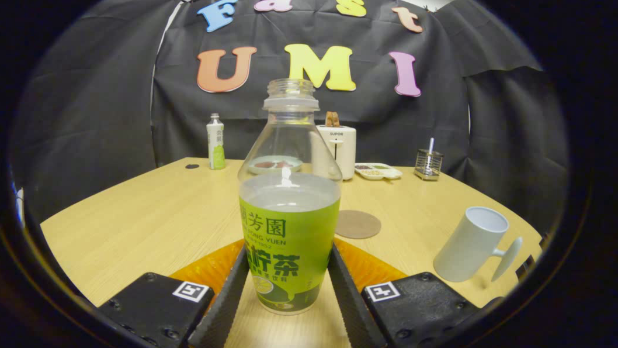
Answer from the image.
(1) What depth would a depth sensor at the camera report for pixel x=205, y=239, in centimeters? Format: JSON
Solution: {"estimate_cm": 22.2}
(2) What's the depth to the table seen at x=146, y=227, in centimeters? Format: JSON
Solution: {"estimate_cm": 20.5}
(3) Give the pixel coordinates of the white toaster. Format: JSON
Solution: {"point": [342, 148]}
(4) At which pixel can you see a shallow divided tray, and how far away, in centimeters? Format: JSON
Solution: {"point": [378, 171], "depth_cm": 56.3}
